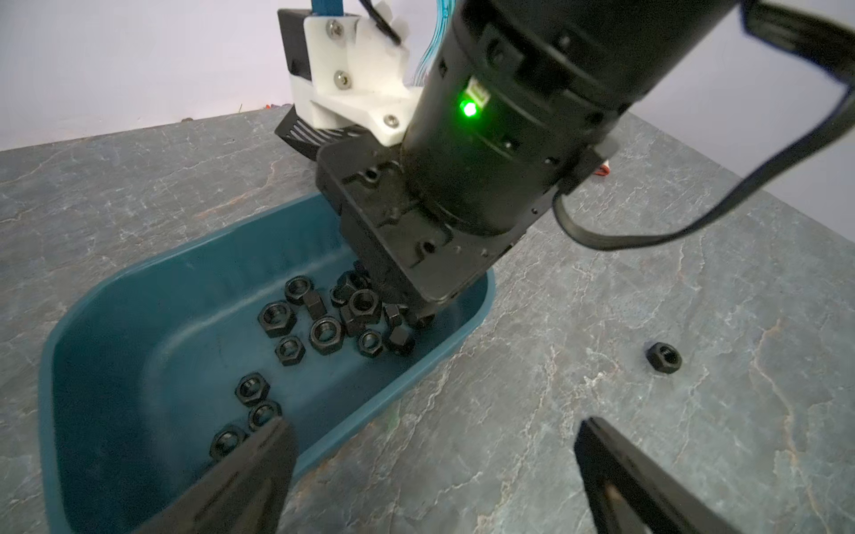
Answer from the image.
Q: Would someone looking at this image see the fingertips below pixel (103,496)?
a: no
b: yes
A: a
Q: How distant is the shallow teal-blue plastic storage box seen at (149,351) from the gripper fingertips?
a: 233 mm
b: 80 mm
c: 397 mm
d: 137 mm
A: a
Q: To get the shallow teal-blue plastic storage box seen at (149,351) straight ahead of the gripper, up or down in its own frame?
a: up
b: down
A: b
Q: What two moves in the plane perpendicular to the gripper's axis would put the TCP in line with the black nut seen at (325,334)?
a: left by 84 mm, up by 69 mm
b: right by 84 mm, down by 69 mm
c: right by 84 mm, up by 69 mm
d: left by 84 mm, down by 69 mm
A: d
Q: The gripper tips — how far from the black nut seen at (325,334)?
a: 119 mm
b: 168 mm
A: b
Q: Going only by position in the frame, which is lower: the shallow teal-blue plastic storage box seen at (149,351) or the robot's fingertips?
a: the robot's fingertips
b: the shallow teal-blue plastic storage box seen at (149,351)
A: a
